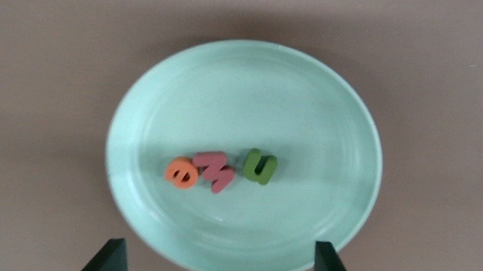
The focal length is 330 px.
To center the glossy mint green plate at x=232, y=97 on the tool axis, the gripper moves 2 mm right and 75 mm up.
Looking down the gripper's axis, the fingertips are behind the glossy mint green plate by 80 mm.
